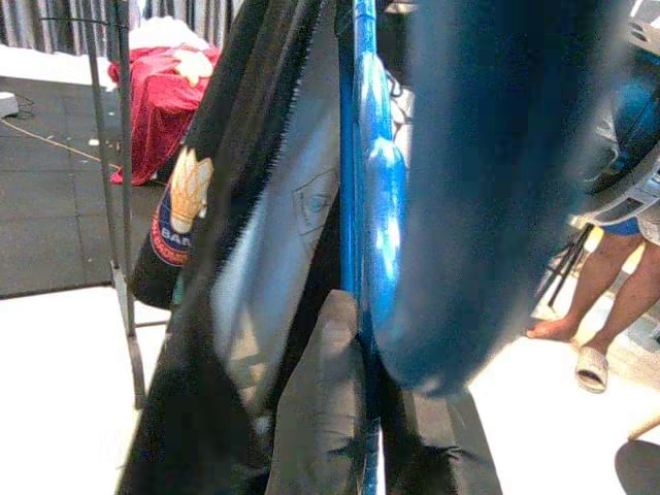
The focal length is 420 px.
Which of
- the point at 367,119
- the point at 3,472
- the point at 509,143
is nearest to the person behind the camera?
the point at 509,143

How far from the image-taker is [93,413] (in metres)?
0.881

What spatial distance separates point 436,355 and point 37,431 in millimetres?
1049

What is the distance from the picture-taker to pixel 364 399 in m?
0.068

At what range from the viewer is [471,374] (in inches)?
2.61

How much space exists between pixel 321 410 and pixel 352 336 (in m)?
0.016

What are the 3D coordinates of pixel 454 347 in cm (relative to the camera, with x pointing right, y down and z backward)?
(1.9, 1.6, -6.4)

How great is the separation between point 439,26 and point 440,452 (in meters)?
0.061

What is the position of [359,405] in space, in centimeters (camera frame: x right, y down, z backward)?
(0.4, 2.5, -6.5)

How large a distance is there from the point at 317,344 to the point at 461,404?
2.7 cm

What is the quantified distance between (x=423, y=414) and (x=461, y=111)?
0.046 metres

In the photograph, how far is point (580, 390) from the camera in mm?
1220

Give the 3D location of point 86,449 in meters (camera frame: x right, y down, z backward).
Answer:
(-0.492, 0.407, -0.822)

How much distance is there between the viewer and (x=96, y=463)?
80.5 cm

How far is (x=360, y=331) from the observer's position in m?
0.078

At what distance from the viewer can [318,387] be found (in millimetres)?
67

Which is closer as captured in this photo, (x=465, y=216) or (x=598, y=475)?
(x=465, y=216)

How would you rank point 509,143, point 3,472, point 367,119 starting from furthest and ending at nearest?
point 3,472 > point 367,119 > point 509,143

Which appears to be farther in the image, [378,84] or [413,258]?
[378,84]

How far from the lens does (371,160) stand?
0.083m

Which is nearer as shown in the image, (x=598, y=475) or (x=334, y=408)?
(x=334, y=408)

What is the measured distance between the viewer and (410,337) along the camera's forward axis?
0.219ft

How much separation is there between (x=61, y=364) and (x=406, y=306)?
113.9 centimetres
